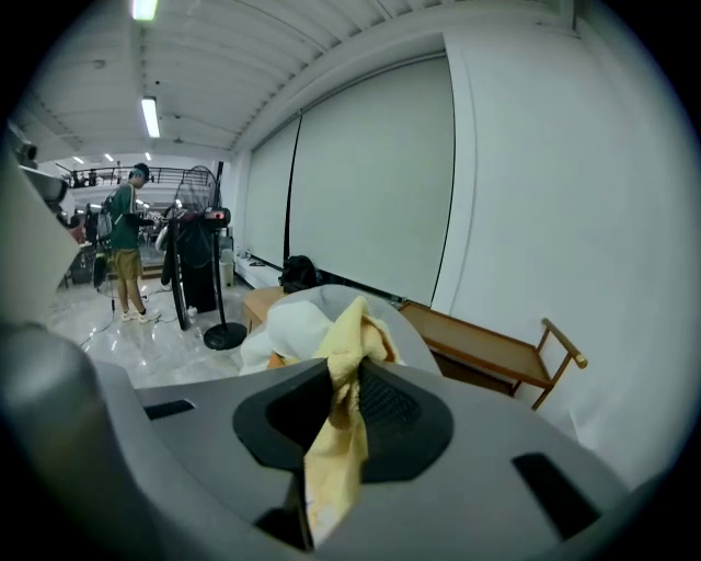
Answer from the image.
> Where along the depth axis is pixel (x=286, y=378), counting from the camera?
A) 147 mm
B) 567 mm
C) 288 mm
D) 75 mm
D)
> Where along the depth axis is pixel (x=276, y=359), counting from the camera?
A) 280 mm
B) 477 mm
B)
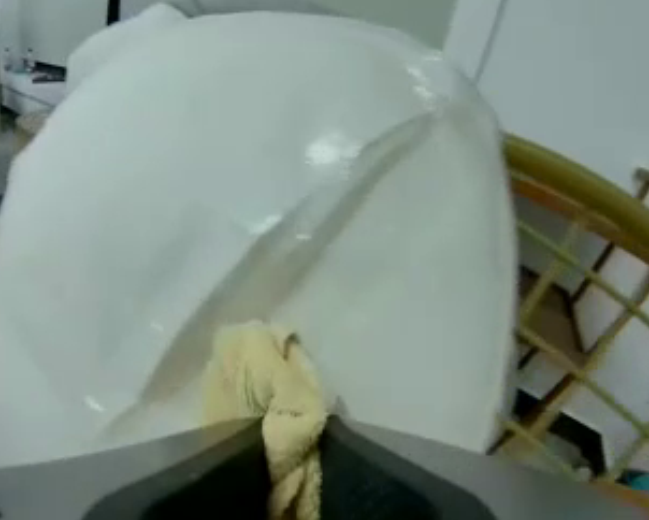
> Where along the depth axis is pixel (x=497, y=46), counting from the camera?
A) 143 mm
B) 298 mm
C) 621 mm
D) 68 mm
C)
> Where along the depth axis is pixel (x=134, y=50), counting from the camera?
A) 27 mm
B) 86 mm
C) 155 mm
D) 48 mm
C)
